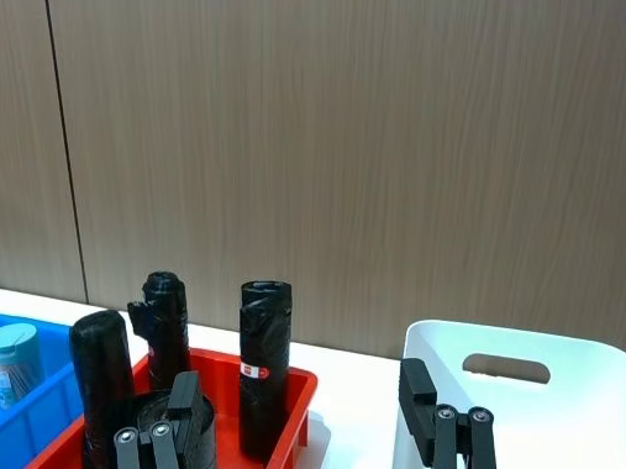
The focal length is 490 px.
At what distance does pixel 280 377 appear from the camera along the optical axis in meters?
0.435

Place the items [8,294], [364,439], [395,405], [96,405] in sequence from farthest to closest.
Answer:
[8,294]
[395,405]
[364,439]
[96,405]

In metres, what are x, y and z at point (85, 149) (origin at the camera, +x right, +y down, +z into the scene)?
(-0.309, -0.115, 0.644)

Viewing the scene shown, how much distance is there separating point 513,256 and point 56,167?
605 mm

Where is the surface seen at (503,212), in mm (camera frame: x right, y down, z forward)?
(204, -23, 532)

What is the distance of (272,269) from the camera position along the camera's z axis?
629 millimetres

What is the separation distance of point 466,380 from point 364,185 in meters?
0.233

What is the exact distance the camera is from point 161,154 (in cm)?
61.9

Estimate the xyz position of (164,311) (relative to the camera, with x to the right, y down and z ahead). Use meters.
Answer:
(-0.135, 0.070, 0.436)

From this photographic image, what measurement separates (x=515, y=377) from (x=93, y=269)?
1.929 ft

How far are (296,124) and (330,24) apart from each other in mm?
113

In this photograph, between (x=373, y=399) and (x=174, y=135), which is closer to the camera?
(x=373, y=399)

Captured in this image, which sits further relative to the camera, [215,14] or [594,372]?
[215,14]

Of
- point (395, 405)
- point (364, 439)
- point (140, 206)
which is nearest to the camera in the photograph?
point (364, 439)

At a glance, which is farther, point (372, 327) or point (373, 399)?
point (372, 327)

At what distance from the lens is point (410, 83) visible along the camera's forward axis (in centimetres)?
51.5

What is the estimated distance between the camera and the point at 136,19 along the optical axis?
57.1cm

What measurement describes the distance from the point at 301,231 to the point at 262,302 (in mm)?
202

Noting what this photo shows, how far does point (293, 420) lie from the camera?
0.405 meters

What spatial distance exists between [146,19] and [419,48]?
1.059 ft

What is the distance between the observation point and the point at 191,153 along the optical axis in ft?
1.991

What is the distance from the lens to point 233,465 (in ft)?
1.438

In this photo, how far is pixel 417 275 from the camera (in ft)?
1.906
